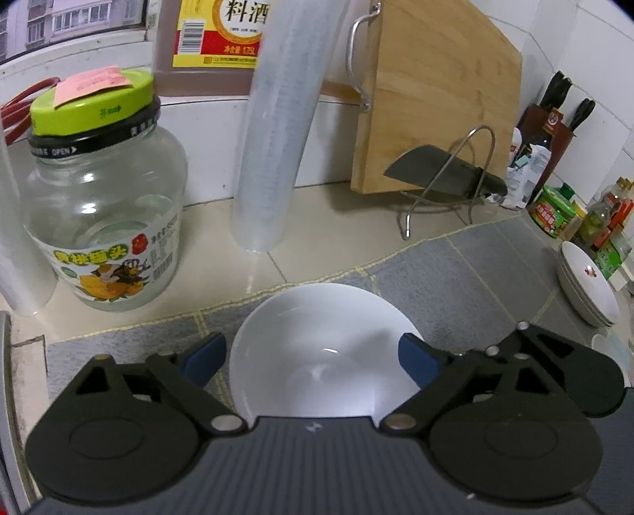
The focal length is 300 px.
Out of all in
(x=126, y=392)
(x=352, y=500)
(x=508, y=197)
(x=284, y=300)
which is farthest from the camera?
(x=508, y=197)

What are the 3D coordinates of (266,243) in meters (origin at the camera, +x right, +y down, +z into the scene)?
(-0.040, -0.019, 0.250)

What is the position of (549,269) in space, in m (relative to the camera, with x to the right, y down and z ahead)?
(0.405, 0.008, 0.390)

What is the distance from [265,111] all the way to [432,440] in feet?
0.606

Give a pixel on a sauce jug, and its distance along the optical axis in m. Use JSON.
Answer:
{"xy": [214, 35], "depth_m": 0.169}

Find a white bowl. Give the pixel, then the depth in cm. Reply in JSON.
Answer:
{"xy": [317, 349], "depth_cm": 18.2}

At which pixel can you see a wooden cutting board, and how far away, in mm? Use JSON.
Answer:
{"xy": [440, 91], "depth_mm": 245}

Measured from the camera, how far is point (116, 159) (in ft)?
0.380

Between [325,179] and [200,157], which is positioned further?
[325,179]

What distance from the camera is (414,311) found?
0.248 m

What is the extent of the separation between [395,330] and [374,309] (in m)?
0.018

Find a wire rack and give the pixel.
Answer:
(440,174)

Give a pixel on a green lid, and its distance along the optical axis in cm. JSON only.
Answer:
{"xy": [138, 92], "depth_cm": 10.5}

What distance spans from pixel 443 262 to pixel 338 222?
0.126 meters

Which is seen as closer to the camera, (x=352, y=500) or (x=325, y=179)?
(x=352, y=500)

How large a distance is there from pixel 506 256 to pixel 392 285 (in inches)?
9.27

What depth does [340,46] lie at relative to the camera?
0.221 m

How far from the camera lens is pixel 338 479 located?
4.0 cm

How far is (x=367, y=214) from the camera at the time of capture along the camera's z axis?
0.336 metres

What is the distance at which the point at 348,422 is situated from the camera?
0.186 ft

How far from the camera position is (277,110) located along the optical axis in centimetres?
16.6

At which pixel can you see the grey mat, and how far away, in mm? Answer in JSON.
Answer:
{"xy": [475, 269], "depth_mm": 318}

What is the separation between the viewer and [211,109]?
21.2cm
